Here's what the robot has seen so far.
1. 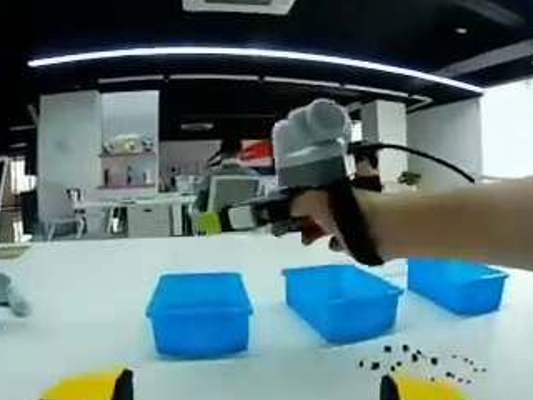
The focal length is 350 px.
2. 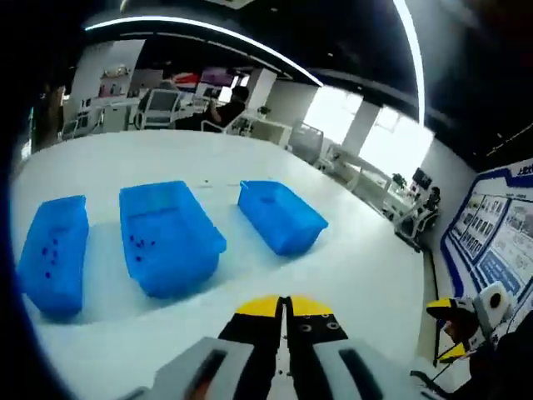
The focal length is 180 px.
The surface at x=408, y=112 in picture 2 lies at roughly 289.8 centimeters from the camera.
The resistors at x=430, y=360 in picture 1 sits 33.1 centimeters from the camera.
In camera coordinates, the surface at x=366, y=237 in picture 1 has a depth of 28.8 centimeters.
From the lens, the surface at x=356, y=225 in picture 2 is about 54.0 centimeters away.
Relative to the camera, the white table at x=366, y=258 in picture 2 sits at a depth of 39.6 centimeters.
